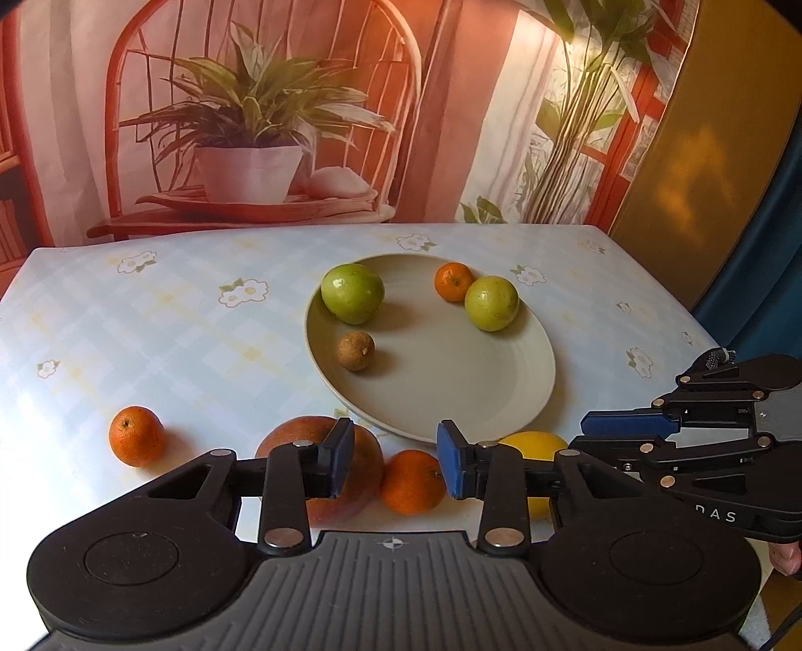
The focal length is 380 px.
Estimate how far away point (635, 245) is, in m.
0.693
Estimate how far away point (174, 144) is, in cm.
36.5
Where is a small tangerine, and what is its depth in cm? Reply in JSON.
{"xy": [452, 282], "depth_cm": 32.4}
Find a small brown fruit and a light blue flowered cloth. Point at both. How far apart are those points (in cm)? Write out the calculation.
Small brown fruit: at (356, 352), depth ~ 25.1 cm
Light blue flowered cloth: at (176, 326), depth ~ 27.0 cm
Gap across the image ~ 15.3 cm
Depth gap = 27.0 - 25.1 = 1.9 cm
Straight-line distance = sqrt(gap across the image**2 + depth gap**2) = sqrt(15.3**2 + 1.9**2) = 15.4 cm
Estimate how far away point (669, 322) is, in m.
0.413
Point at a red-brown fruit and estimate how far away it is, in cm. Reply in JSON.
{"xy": [369, 466], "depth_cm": 17.4}
